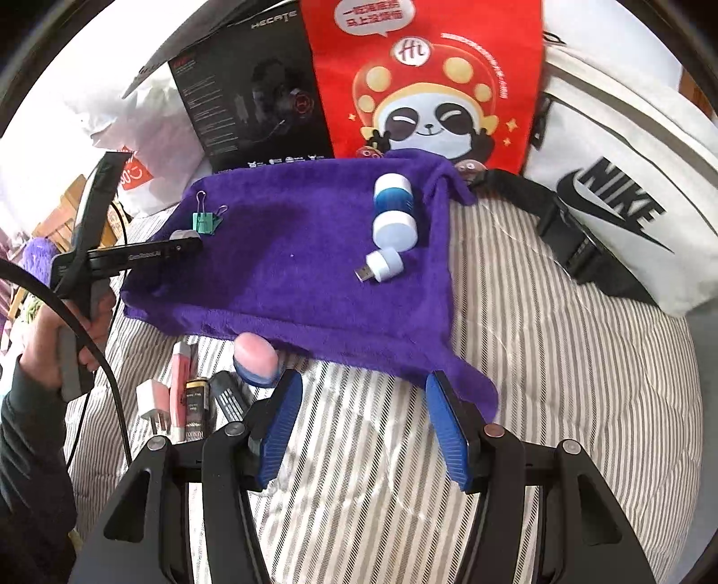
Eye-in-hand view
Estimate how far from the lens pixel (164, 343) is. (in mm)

223 millimeters

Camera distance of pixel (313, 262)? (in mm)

241 millimeters

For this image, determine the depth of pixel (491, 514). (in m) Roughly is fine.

0.04 meters

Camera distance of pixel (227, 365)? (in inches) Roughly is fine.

8 inches

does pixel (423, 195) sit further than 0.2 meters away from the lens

yes

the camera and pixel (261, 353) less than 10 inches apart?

yes

